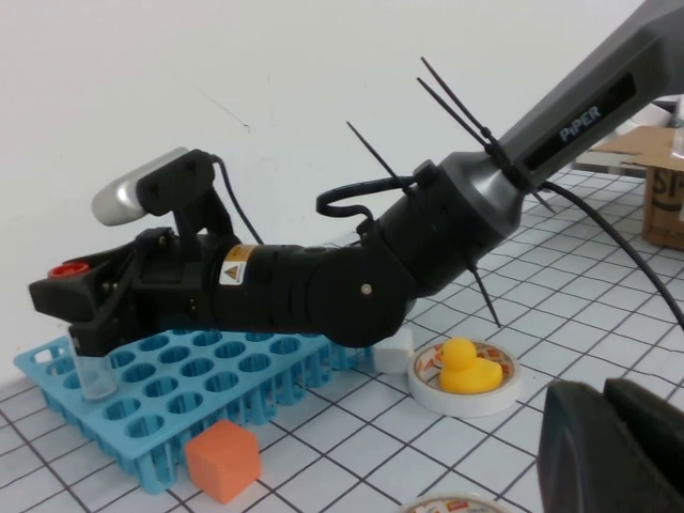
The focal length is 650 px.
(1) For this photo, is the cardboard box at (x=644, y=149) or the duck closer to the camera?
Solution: duck
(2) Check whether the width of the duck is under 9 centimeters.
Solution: Yes
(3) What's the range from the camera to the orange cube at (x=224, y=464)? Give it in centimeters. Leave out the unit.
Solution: 43.2
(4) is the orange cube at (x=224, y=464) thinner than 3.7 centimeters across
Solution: No
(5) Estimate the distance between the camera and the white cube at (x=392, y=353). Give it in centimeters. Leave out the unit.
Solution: 56.4
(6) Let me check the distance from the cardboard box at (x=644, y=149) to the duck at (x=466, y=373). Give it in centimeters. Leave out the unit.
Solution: 43.0
